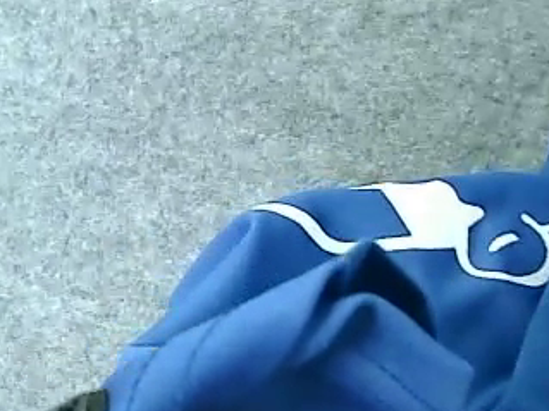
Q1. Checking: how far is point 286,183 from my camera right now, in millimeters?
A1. 303 mm

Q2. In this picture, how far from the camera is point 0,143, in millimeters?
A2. 348 mm

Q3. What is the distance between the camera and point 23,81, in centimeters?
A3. 35.8 cm

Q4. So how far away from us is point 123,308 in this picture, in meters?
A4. 0.302 m

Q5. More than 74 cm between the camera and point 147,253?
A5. no

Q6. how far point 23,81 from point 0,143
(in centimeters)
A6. 3.2 cm

